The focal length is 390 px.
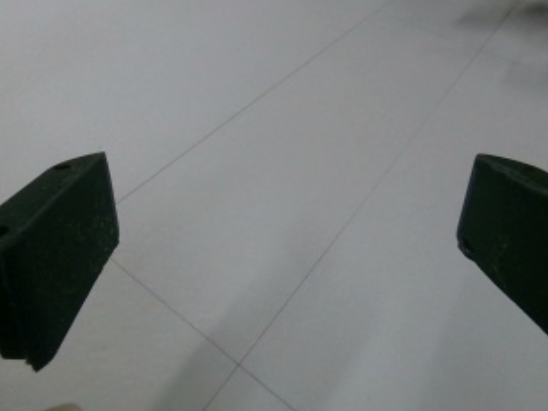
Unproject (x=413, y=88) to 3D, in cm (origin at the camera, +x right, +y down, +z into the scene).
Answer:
(9.6, -8.1, 26.8)

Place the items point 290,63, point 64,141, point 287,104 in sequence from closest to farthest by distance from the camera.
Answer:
point 64,141 < point 287,104 < point 290,63

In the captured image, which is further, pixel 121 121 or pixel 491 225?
pixel 121 121

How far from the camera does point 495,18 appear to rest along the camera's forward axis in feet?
1.187

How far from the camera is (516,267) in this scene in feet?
0.258

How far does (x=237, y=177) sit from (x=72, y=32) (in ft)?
0.603

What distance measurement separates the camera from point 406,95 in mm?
261

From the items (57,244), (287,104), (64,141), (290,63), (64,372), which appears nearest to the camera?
(57,244)

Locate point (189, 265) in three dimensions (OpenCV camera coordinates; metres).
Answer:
(-0.035, 0.025, 0.158)

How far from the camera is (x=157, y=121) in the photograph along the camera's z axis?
216 millimetres

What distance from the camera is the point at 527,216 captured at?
0.251ft

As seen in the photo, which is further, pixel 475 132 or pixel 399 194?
pixel 475 132

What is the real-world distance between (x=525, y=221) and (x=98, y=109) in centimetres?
21.4

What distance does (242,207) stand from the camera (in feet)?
0.596

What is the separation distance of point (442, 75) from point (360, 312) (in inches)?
8.24

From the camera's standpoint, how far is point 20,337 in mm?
63

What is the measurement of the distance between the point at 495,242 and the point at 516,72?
0.277 meters

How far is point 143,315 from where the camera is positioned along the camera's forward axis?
141 mm

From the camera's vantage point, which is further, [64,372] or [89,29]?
[89,29]

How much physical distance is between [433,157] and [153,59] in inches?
7.48

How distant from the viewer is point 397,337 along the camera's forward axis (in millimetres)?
149

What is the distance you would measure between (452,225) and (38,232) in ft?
0.584

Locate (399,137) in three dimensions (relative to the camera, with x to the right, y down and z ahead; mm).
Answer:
(74, -40, 229)
